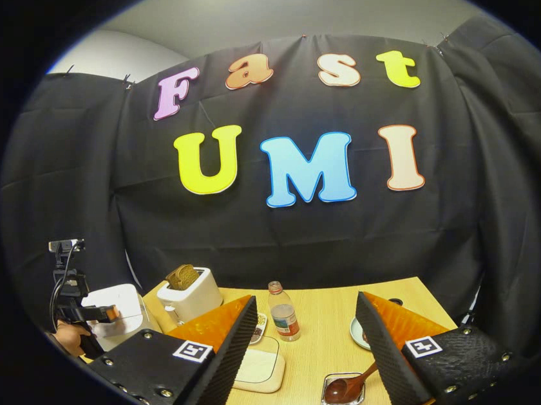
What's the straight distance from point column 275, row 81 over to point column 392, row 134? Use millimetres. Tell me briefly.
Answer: Taking depth into account, point column 275, row 81 and point column 392, row 134 are 557mm apart.
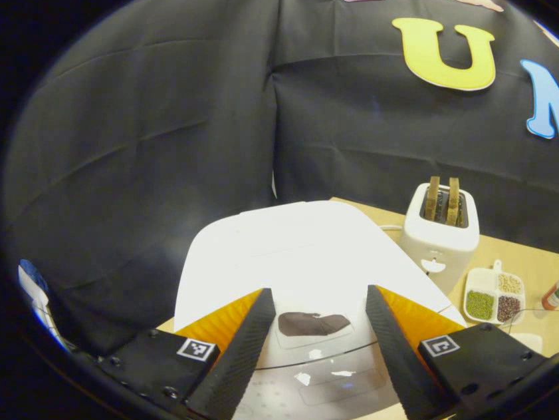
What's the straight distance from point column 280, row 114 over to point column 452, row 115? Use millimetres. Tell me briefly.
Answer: Taking depth into account, point column 280, row 114 and point column 452, row 115 are 650mm apart.
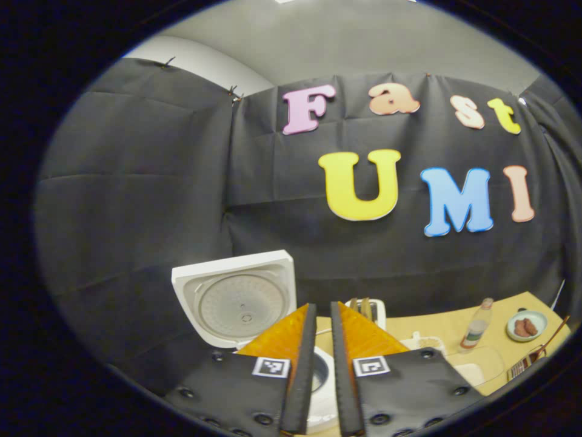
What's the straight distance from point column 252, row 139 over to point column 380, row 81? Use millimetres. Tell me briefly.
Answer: Taking depth into account, point column 252, row 139 and point column 380, row 81 are 784mm apart.
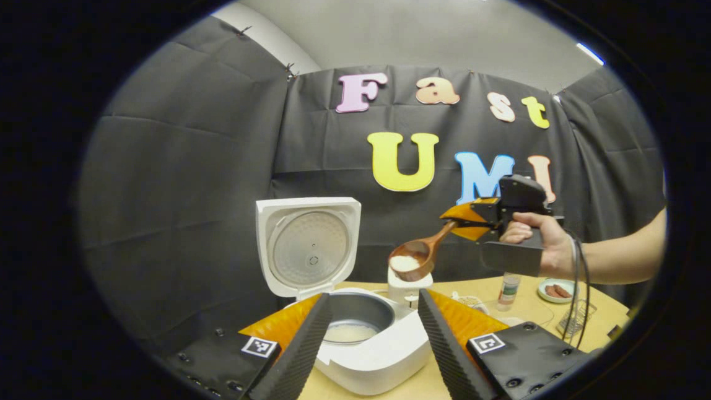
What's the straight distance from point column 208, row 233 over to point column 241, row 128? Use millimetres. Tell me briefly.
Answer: Taking depth into account, point column 208, row 233 and point column 241, row 128 are 557mm apart.
